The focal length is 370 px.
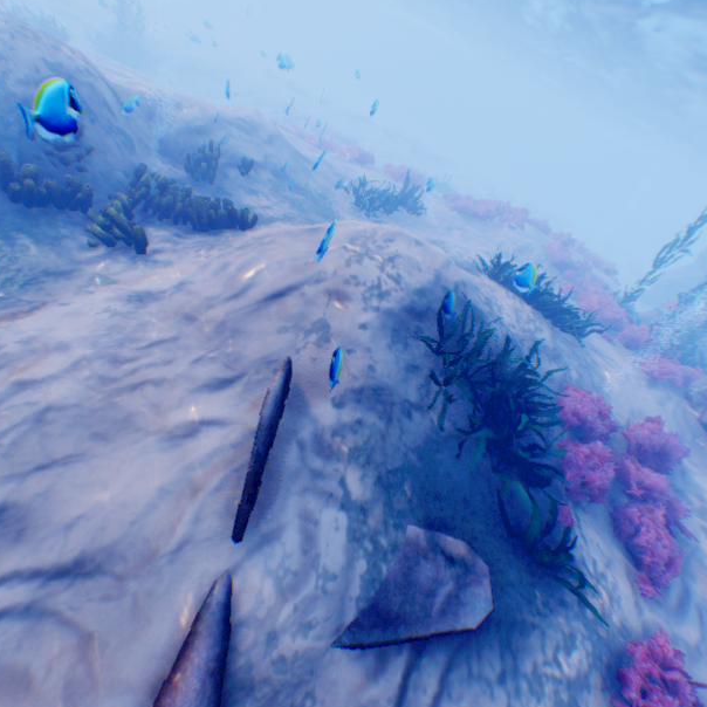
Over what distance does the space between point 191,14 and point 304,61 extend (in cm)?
2882

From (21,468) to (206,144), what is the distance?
9.91 metres

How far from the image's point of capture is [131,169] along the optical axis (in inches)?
336

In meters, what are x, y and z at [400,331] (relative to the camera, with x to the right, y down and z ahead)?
(0.71, -0.33, 5.56)

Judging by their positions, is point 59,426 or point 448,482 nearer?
point 59,426

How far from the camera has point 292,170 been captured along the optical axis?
503 inches

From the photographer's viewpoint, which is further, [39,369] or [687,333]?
[687,333]

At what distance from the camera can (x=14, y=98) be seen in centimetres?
689

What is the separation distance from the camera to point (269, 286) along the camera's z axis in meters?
5.62

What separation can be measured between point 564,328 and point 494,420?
15.0 feet

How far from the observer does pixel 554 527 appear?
531 centimetres

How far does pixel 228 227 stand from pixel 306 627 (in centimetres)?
743

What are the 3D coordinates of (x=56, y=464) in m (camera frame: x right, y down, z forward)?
(-2.88, 1.07, 3.70)

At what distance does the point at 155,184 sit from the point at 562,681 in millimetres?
10533

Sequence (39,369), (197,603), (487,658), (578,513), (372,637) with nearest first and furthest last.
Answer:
(197,603), (372,637), (487,658), (39,369), (578,513)

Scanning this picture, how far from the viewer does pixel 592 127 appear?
65.7 metres

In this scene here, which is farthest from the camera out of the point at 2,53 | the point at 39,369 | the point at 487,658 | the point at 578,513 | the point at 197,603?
the point at 2,53

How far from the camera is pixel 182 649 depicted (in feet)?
10.2

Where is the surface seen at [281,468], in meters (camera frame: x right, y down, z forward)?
(-0.76, 1.23, 4.03)

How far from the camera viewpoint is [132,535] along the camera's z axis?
11.2ft

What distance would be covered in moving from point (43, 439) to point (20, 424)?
336 millimetres

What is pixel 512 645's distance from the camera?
4.07m

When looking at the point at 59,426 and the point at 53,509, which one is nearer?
the point at 53,509
